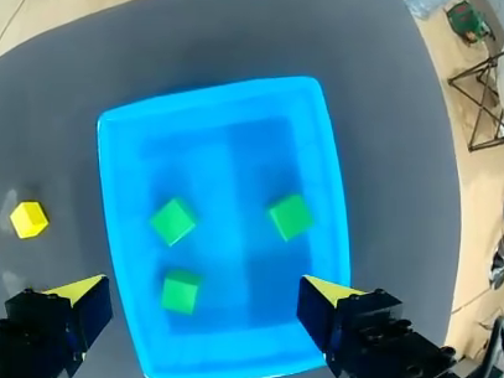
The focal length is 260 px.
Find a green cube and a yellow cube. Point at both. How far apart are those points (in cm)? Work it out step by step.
Green cube: at (173, 222), depth ≈ 21.3 cm
Yellow cube: at (27, 218), depth ≈ 23.3 cm
Offset in the image plane ≈ 17.1 cm
Depth offset = 23.3 − 21.3 = 2.0 cm
Distance = √(offset in the image plane² + depth offset²) = √(17.1² + 2.0²) = 17.2 cm
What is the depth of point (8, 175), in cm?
26.9
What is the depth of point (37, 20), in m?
1.070
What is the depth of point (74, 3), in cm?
104.8
